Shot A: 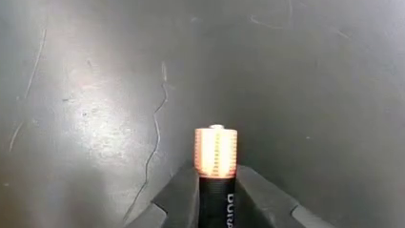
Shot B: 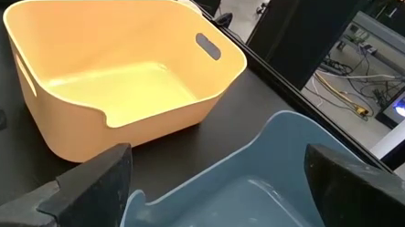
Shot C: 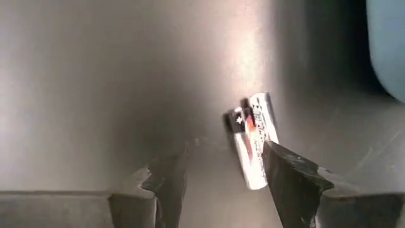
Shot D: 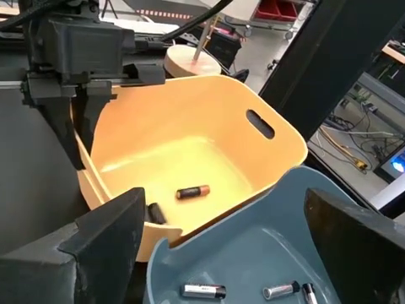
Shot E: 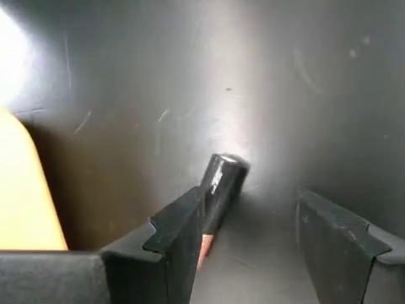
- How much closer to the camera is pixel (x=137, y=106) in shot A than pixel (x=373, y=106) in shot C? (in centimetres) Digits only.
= 5.2
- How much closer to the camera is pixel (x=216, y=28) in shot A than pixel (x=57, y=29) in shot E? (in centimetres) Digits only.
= 8.5
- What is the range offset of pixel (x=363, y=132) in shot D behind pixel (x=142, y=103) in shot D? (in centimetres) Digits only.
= 216.8
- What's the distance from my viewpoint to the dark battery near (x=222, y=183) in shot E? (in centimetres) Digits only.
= 11.9
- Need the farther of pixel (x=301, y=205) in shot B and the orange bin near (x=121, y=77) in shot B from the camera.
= orange bin near (x=121, y=77) in shot B
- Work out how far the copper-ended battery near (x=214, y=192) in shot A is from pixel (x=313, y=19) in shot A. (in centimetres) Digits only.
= 6.3
